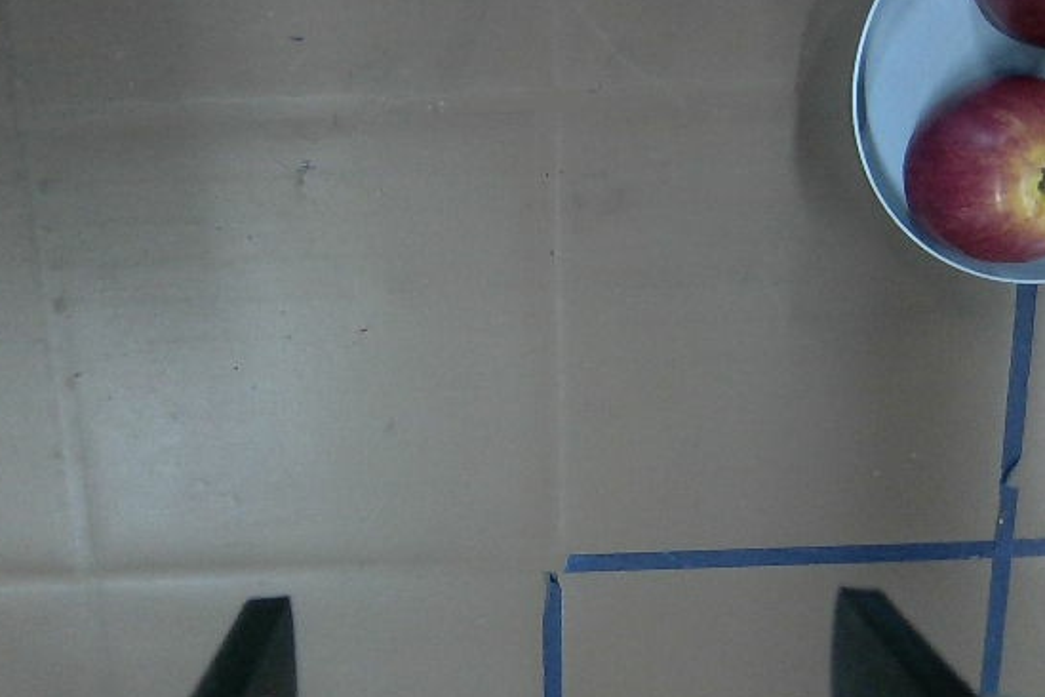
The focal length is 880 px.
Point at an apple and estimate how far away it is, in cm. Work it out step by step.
Position in the image: (1004, 160)
Edges: (1001, 79), (1001, 261)
Span in pixels = 261 − 79 = 182 px
Real span ≈ 7.7 cm
Depth = focal length × real span / span in pixels = 880 × 7.7 / 182 = 37.2 cm
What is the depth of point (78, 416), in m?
0.443
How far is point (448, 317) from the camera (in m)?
0.435
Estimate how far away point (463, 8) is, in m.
0.407
